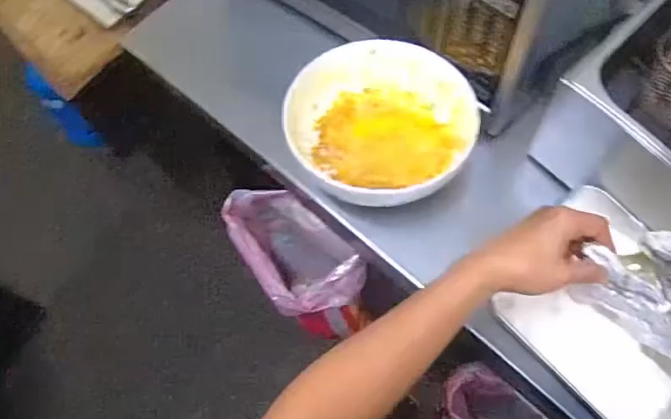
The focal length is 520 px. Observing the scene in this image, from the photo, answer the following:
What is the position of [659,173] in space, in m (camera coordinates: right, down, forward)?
(0.387, -0.060, 0.547)

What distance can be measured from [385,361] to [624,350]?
30.5cm

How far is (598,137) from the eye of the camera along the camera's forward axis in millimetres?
574

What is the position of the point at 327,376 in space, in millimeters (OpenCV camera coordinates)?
(-7, 113, 345)

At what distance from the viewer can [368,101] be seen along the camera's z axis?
628mm

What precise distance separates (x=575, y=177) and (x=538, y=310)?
189mm

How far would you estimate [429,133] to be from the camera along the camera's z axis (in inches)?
23.66

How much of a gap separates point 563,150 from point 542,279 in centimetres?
27.6

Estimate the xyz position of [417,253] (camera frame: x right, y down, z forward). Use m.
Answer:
(0.090, 0.048, 0.569)

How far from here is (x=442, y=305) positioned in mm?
364

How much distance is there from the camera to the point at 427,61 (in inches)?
23.14

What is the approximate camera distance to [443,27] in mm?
533

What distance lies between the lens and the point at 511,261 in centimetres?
36.7

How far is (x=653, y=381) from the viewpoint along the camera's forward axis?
46.4 centimetres

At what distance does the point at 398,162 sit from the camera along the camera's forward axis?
1.947 feet
